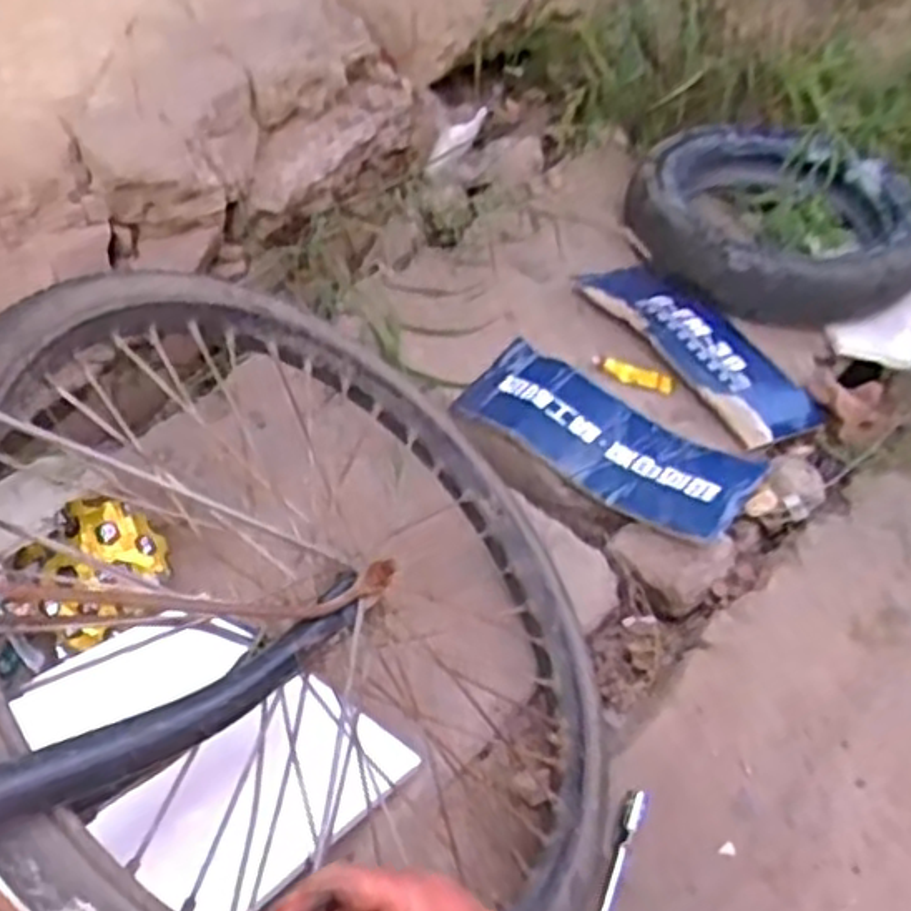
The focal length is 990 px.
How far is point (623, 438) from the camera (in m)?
1.022
